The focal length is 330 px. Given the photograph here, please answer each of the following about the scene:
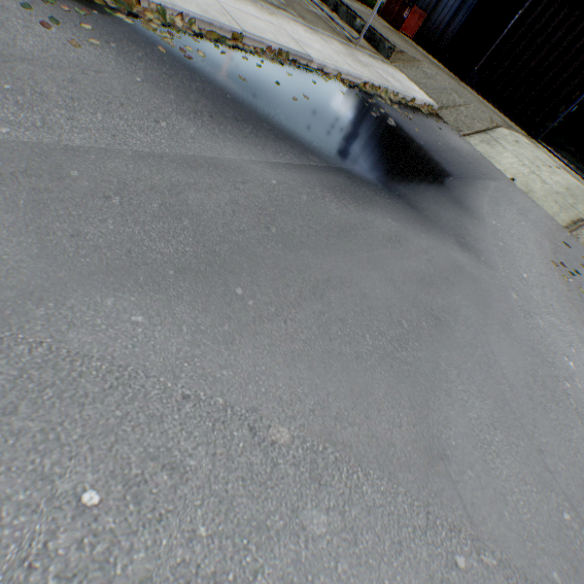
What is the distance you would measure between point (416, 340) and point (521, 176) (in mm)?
10469

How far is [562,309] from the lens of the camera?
5.75 metres

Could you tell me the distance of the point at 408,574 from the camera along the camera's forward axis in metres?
2.06

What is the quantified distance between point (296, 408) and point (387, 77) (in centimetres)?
1169

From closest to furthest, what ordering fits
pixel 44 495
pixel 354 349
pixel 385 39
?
1. pixel 44 495
2. pixel 354 349
3. pixel 385 39

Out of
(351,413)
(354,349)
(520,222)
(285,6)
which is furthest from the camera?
(285,6)

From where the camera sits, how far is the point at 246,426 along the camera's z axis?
213 cm

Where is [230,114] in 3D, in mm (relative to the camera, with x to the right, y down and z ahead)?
(-866, -2487, 4531)

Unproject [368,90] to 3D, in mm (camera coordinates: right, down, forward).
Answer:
(2133, -5662, 9011)

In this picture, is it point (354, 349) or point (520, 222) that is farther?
point (520, 222)

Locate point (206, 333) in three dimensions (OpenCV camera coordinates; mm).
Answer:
(-616, 293, 2391)

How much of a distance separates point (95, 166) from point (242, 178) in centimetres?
147

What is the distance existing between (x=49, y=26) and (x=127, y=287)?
3868 millimetres

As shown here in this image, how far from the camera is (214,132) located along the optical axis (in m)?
4.07

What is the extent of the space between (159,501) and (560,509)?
3356 millimetres

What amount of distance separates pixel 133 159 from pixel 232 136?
4.96ft

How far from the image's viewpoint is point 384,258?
13.5 ft

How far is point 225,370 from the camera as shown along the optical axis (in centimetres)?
229

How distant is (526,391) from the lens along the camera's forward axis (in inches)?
148

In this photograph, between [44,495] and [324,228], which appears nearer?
[44,495]

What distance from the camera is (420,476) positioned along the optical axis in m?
2.49

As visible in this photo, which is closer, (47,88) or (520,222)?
(47,88)

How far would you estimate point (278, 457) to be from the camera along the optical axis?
2109mm
